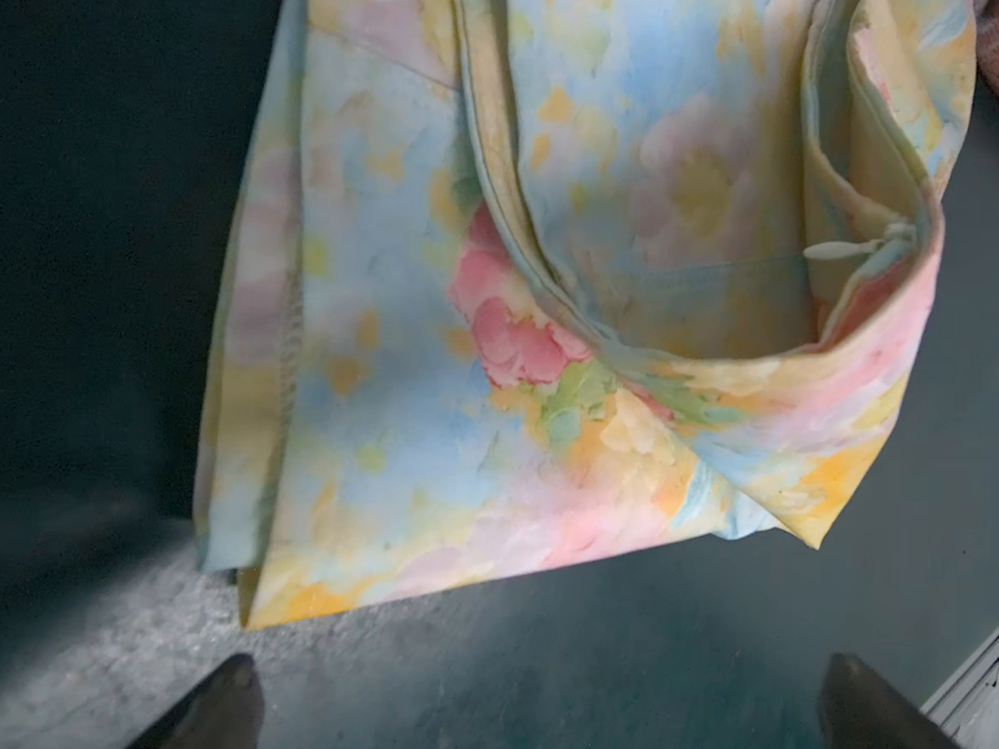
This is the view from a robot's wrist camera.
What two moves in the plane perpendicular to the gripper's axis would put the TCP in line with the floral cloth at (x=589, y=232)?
0.012 m to the right, 0.053 m up

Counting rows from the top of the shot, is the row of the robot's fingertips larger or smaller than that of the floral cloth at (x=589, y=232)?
larger

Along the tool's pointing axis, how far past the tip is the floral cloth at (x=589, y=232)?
0.079 m

